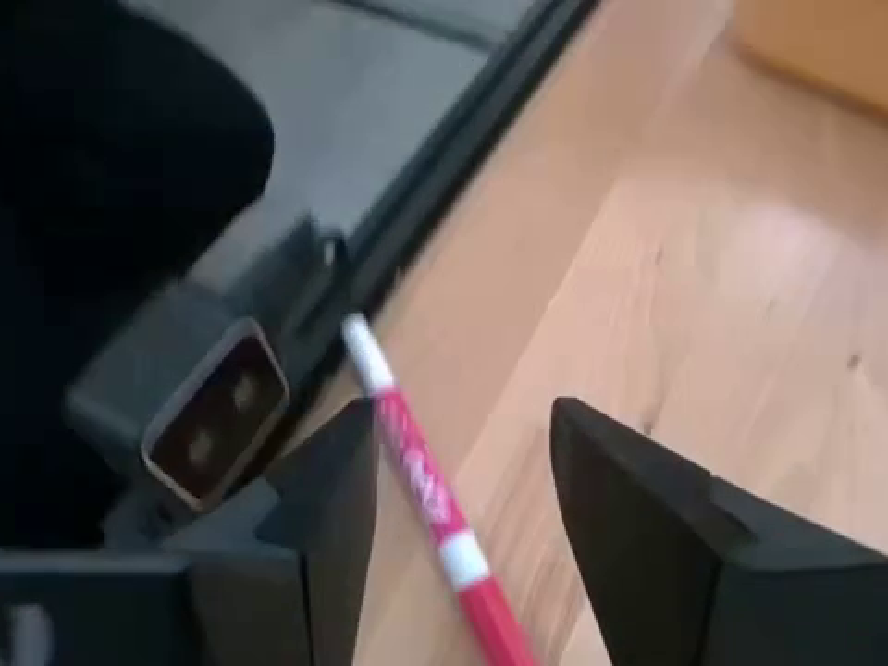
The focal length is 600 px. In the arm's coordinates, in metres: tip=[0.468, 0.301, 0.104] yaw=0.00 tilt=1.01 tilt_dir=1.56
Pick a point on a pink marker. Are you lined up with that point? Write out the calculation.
Pink marker: at (424, 485)
Going straight down, the gripper lands at: (432, 573)
Offset right in the image ≈ -0.002 m
Offset up in the image ≈ 0.025 m
Image right, in the arm's axes = (cos(yaw), sin(yaw)) = (cos(0.00), sin(0.00)) = (1.000, 0.000)
Image up, in the arm's axes = (-sin(yaw), cos(yaw)) = (0.000, 1.000)
Move = offset right × image right + offset up × image up = -0.002 × (1.000, 0.000) + 0.025 × (0.000, 1.000) = (-0.002, 0.025) m
Target = tip + move = (0.468, 0.301) + (-0.002, 0.025) = (0.466, 0.326) m
Length of the move = √((-0.002)² + 0.025²) = 0.025 m
Lined up (within 0.02 m)? 0.025 ≥ 0.02, so no
